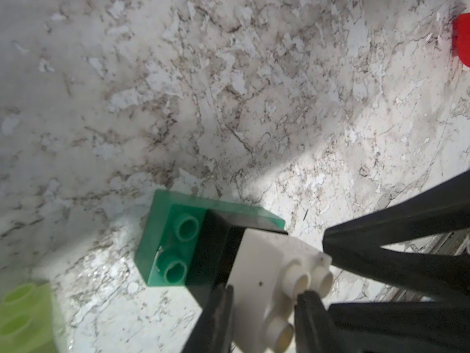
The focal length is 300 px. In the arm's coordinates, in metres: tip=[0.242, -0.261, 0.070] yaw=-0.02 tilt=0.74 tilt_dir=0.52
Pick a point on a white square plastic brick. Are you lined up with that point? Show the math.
White square plastic brick: at (265, 258)
Spot straight below the gripper: (261, 301)
Error right in the picture ≈ 0.002 m
Error up in the picture ≈ 0.013 m
Picture right, in the arm's axes = (cos(yaw), sin(yaw)) = (cos(-0.02), sin(-0.02)) = (1.000, -0.020)
Picture up, in the arm's axes = (-sin(yaw), cos(yaw)) = (0.020, 1.000)
Move = error right × picture right + error up × picture up = 0.002 × (1.000, -0.020) + 0.013 × (0.020, 1.000) = (0.002, 0.013) m
Goal = tip + move = (0.242, -0.261) + (0.002, 0.013) = (0.244, -0.248) m
Distance to move = √(0.002² + 0.013²) = 0.013 m
Lined up (within 0.02 m)? 0.013 < 0.02, so yes
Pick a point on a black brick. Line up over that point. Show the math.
Black brick: at (214, 240)
Spot straight below the gripper: (261, 301)
Error right in the picture ≈ -0.001 m
Error up in the picture ≈ 0.010 m
Picture right, in the arm's axes = (cos(yaw), sin(yaw)) = (cos(-0.02), sin(-0.02)) = (1.000, -0.020)
Picture up, in the arm's axes = (-sin(yaw), cos(yaw)) = (0.020, 1.000)
Move = error right × picture right + error up × picture up = -0.001 × (1.000, -0.020) + 0.010 × (0.020, 1.000) = (-0.001, 0.010) m
Goal = tip + move = (0.242, -0.261) + (-0.001, 0.010) = (0.241, -0.251) m
Distance to move = √((-0.001)² + 0.010²) = 0.010 m
Lined up before moving (within 0.02 m)? 0.010 < 0.02, so yes
